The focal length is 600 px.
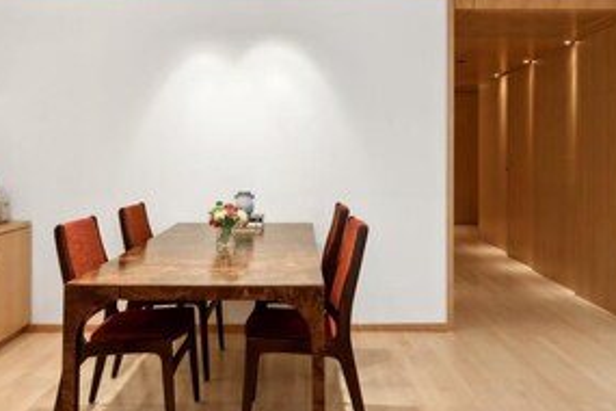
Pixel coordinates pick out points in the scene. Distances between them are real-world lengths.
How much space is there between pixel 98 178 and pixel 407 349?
8.36 ft

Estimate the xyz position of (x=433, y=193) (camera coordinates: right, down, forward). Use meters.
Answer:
(0.95, -0.10, 4.57)

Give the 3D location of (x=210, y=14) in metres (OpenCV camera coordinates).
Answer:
(-0.73, -1.44, 4.41)

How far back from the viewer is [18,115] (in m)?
4.40

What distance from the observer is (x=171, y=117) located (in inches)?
176

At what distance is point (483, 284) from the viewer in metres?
6.11

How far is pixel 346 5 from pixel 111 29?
5.81 feet

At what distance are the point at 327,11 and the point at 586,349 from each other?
298cm

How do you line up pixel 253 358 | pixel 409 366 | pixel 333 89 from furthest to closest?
pixel 333 89 > pixel 409 366 > pixel 253 358

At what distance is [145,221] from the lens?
4.03 meters

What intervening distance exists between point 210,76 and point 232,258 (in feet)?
6.63

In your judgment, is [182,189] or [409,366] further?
[182,189]

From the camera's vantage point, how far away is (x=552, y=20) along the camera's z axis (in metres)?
4.86

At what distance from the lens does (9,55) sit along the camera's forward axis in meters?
4.36

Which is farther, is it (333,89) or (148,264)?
(333,89)

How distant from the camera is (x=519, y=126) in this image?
285 inches

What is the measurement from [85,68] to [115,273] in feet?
8.14

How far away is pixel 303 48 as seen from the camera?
14.6 feet

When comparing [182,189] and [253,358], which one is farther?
[182,189]

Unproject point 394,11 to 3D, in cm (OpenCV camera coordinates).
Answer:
(65, -147, 446)

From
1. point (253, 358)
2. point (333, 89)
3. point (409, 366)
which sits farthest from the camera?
point (333, 89)

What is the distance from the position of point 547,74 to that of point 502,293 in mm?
2371

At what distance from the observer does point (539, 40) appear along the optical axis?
5666mm
